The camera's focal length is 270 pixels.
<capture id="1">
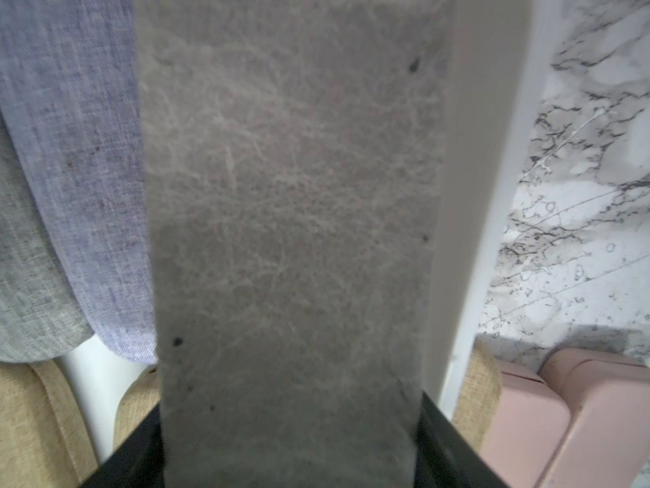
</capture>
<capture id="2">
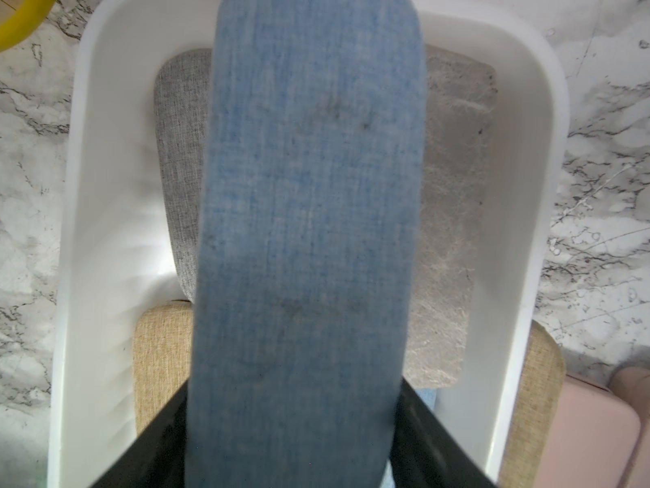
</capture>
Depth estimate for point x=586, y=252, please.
0.234 metres
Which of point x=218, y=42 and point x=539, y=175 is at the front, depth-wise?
point x=218, y=42
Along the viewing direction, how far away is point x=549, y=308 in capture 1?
0.202 metres
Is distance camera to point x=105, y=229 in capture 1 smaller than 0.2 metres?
yes
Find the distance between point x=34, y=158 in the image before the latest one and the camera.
0.085 metres
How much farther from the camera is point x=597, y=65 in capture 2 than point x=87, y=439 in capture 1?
0.085 metres
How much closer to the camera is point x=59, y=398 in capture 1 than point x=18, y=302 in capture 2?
0.082 metres
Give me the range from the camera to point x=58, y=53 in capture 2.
0.191 metres
